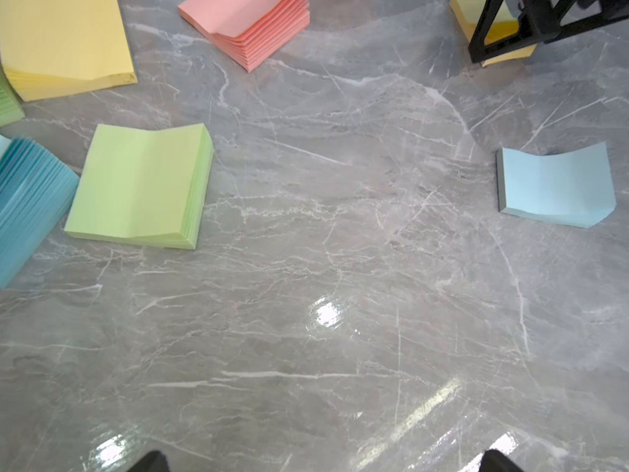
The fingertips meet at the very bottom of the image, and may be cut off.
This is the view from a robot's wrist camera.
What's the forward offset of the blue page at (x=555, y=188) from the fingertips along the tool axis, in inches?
Roughly 7.9 inches ahead of the tips.

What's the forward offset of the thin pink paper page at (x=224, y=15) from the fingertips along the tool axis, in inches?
Roughly 10.6 inches ahead of the tips.

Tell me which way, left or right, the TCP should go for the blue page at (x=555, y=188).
From what I can see, right.

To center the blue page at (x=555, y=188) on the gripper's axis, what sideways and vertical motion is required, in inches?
It's 7.2 inches right and 1.3 inches up.

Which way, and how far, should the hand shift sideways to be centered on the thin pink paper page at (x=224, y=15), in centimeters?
Best guess: 8.3 centimeters left.

